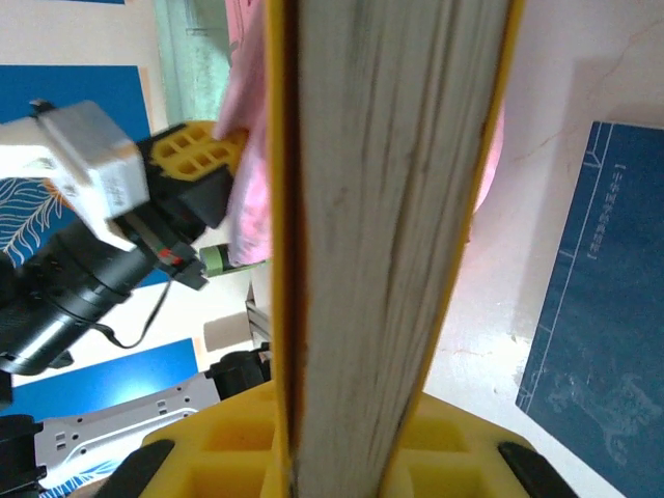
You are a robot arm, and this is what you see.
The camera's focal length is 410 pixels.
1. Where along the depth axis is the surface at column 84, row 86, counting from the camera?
about 0.723 m
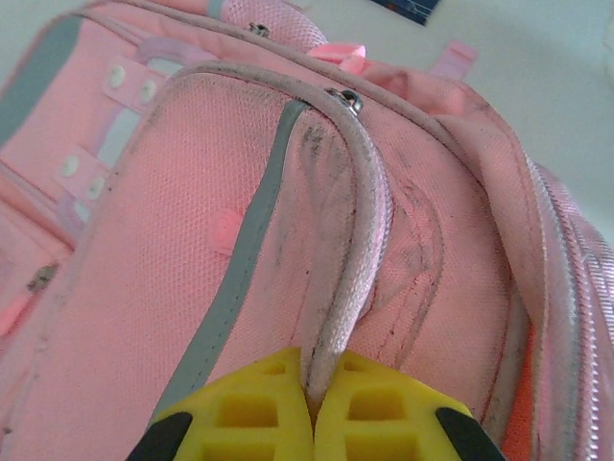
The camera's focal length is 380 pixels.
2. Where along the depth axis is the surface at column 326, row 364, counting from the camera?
about 0.076 m
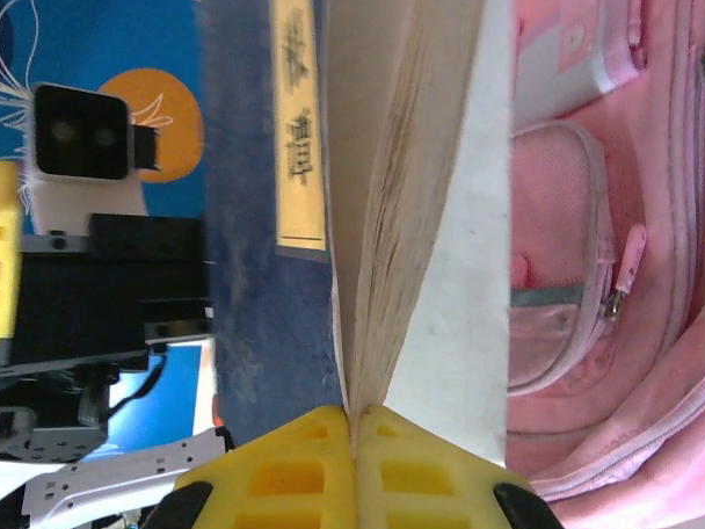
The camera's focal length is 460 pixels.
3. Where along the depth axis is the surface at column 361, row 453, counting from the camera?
about 0.072 m
